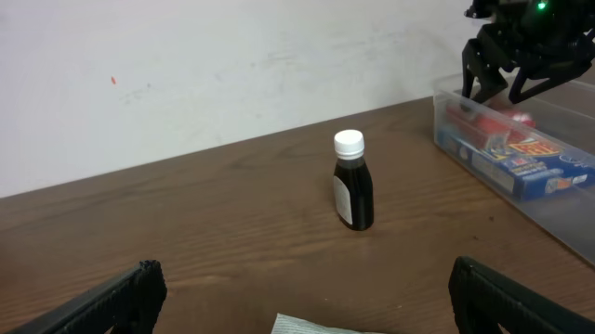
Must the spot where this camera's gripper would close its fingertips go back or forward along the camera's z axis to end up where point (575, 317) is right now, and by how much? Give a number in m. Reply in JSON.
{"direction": "back", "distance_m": 0.036}

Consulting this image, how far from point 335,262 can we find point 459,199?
0.17 metres

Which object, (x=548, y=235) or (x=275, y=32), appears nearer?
(x=548, y=235)

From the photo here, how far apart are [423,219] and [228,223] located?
242 mm

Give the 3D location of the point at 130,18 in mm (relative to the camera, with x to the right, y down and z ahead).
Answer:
(-272, -241, 481)

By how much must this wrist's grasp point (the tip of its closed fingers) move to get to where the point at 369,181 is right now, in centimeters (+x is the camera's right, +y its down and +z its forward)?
(7.5, -1.9, 22.7)

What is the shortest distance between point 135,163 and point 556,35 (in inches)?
26.07

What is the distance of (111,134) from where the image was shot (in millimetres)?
562

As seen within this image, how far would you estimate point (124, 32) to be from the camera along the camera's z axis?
48.9 centimetres

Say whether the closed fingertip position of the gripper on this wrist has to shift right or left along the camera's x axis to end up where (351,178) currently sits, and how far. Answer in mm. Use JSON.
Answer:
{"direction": "right", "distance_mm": 55}

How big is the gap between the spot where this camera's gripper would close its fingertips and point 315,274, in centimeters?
22.2

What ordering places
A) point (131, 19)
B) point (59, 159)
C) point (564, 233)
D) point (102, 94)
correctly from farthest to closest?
point (59, 159) > point (102, 94) > point (131, 19) > point (564, 233)

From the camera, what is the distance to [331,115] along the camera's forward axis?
62.8 centimetres

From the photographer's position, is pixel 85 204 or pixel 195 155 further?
pixel 195 155

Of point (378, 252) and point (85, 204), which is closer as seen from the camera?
point (378, 252)

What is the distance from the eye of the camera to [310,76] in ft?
1.90

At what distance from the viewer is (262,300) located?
0.29 m

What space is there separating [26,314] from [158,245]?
14.1 cm

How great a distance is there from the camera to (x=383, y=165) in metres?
0.45

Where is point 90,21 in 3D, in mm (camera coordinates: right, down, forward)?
(-332, -232, 474)

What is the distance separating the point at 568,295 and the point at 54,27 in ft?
2.37

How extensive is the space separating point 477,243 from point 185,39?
0.52m

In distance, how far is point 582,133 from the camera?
1.161 feet

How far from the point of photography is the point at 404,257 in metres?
0.30

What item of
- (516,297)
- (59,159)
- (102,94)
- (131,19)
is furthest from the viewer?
(59,159)

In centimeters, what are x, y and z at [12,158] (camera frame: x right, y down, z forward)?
(-53.0, -1.7, 55.1)

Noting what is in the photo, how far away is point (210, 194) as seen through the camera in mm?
464
